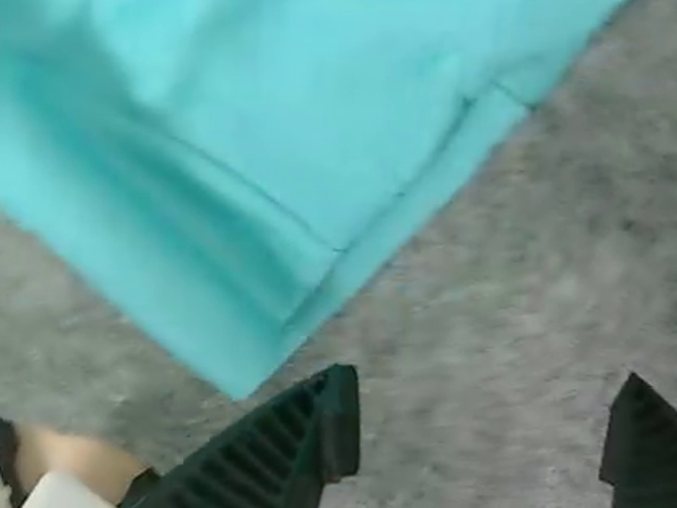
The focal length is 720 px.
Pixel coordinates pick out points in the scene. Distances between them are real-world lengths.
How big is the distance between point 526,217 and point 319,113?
6.0cm

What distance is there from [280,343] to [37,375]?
6.8 cm

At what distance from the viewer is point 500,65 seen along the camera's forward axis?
0.574 ft

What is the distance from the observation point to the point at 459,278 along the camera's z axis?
0.642 ft

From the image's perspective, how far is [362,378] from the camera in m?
0.208

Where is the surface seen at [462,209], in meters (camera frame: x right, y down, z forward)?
(0.033, -0.012, 0.189)

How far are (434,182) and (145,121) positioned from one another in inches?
2.90

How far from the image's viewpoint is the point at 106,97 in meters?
0.183

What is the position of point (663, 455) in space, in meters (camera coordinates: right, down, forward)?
(0.045, 0.028, 0.098)

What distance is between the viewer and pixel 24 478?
0.226 meters

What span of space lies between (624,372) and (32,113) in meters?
0.172

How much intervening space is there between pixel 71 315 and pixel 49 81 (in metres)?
0.063

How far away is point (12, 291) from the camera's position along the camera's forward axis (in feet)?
0.664

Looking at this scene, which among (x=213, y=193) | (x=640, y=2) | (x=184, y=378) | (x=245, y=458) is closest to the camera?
(x=245, y=458)

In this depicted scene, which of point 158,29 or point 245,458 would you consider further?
point 158,29

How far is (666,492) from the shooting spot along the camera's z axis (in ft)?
0.298

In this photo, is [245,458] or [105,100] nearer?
[245,458]

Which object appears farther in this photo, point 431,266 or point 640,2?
point 431,266

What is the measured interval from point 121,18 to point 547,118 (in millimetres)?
105

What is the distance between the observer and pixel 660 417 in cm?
10.7

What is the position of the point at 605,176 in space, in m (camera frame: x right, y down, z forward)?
(0.069, -0.020, 0.183)

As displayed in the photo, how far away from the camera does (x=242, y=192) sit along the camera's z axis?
190 mm

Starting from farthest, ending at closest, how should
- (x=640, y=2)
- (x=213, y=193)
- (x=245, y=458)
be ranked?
(x=213, y=193) > (x=640, y=2) > (x=245, y=458)
